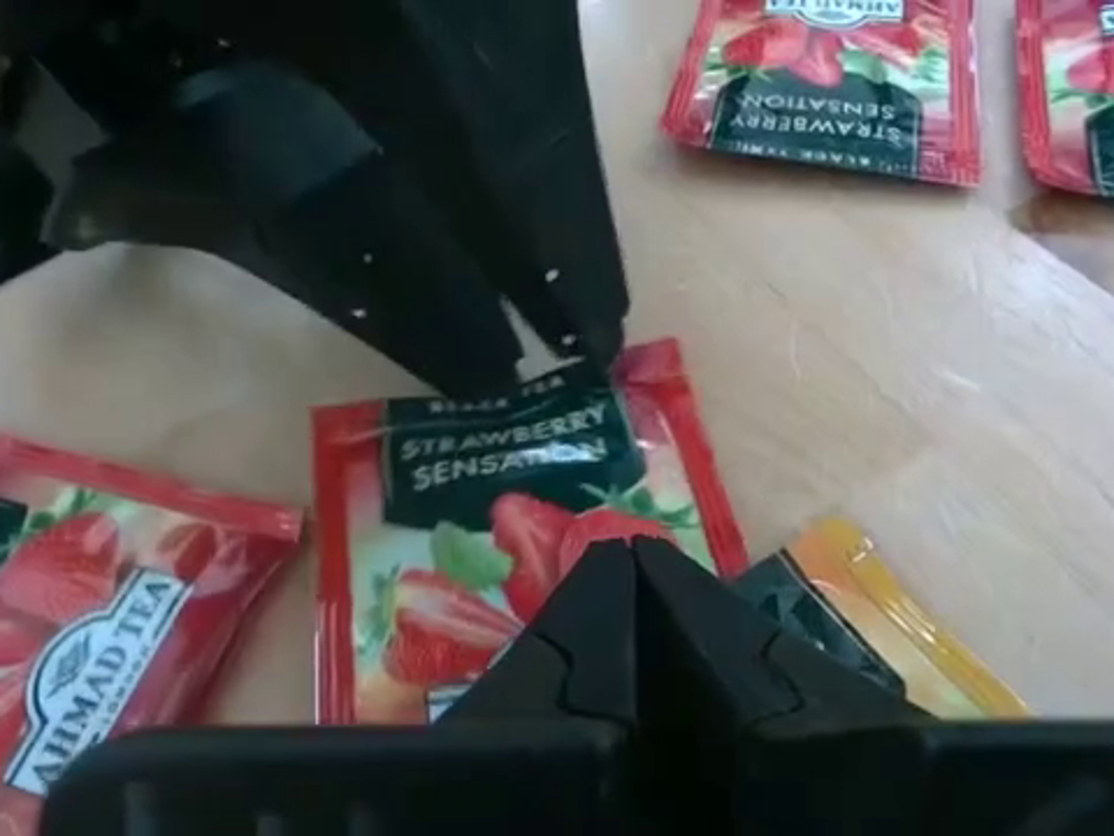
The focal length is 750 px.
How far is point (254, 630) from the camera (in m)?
0.114
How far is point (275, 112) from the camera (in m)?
0.121
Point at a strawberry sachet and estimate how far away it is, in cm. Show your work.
Position in the image: (827, 82)
Endpoints: (671, 92), (975, 92)
Span in the image = 975 - 671 = 304 px
True span ≈ 6.4 cm
Depth = focal length × true span / span in the image = 750 × 6.4 / 304 = 15.8 cm
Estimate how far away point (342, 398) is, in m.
0.134
